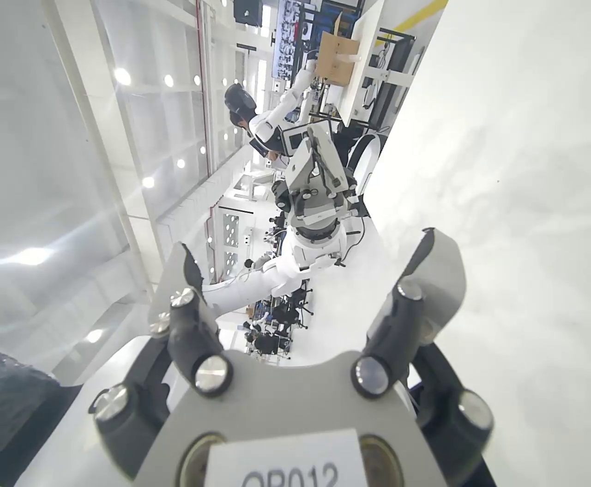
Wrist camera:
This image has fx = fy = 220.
please estimate depth for the point at (183, 80)
[1] 9.97 meters [2] 21.72 meters [3] 47.34 meters [4] 4.57 meters
[4] 4.57 meters
please estimate depth for the point at (328, 274)
[1] 7.17 meters [2] 3.48 meters [3] 1.68 meters
[2] 3.48 meters
please estimate depth for the point at (98, 184)
[1] 5.07 meters [2] 3.28 meters
[2] 3.28 meters
